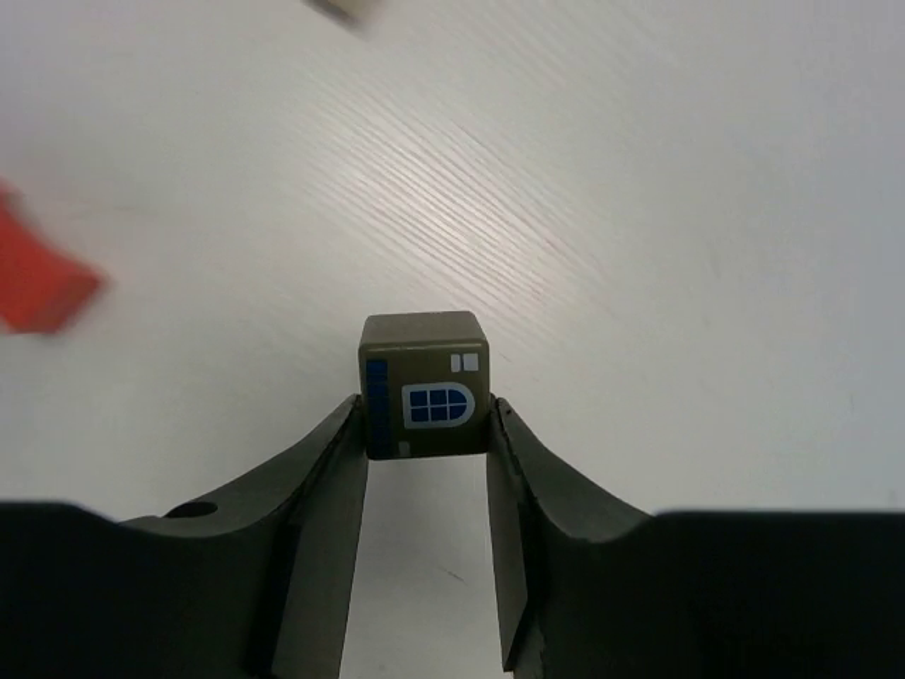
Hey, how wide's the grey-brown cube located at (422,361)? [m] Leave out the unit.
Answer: 0.029
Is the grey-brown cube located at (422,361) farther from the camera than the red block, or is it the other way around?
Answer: red block
